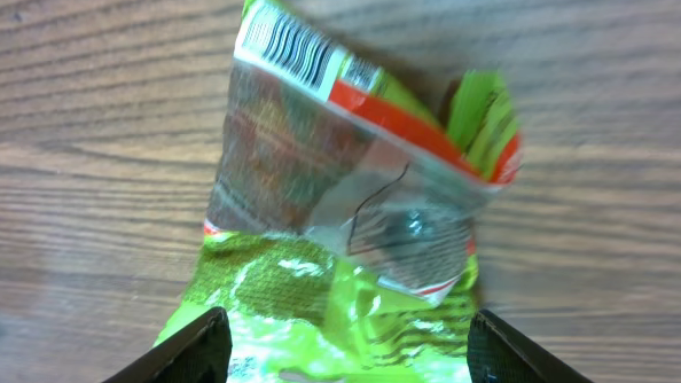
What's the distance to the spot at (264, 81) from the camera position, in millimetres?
127 mm.
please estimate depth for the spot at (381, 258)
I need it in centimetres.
14.1 cm.
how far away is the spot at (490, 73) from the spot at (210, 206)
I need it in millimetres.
118 mm.
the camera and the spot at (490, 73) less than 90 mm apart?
Nope.
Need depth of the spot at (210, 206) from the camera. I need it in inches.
5.9 in.
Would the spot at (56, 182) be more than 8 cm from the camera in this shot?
Yep.
